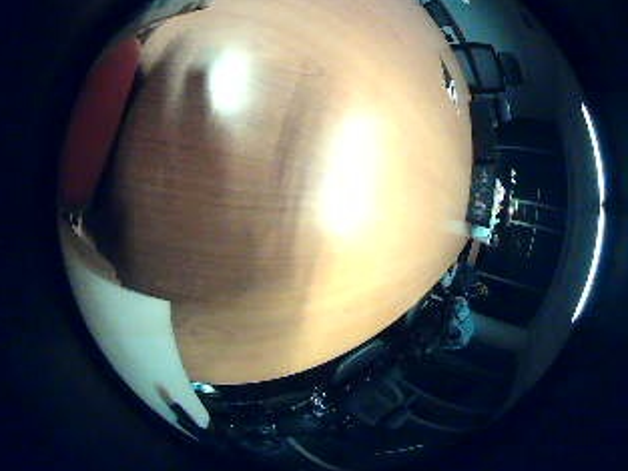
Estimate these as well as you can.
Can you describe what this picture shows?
A round fisheye view shows a shiny light-brown tabletop up close, with a red shape and a pale shape at the left edge and a dark, cluttered room to the right and below.
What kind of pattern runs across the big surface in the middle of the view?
It has a fine, streaky wood grain.
Find the depth of the surface at (440, 313). Reply in plain English.
It's roughly 144.6 centimetres from the lens.
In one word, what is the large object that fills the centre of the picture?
Table
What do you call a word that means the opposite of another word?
An antonym
